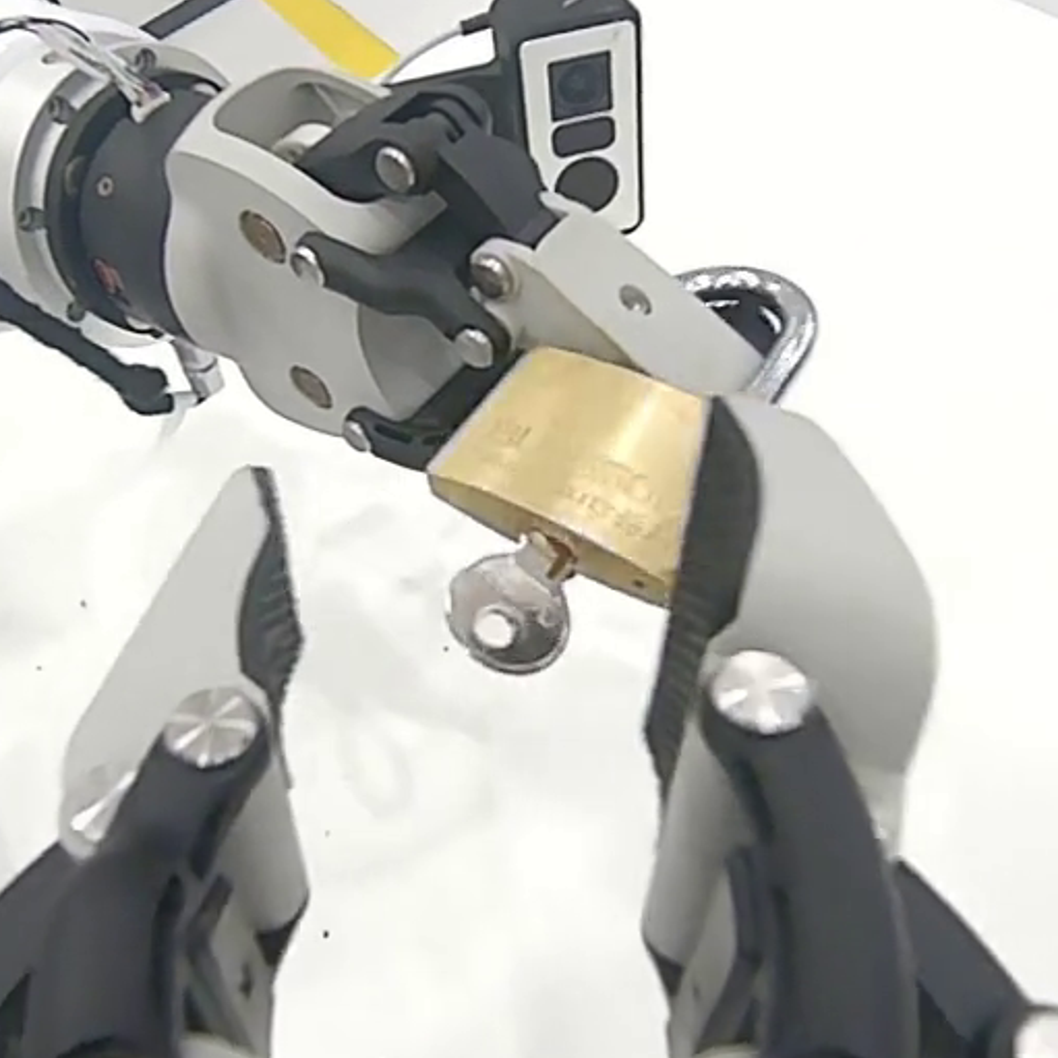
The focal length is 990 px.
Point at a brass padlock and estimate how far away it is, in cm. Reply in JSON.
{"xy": [574, 462], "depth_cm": 15.6}
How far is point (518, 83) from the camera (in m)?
0.255
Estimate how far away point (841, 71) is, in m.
0.482
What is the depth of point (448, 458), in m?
0.165
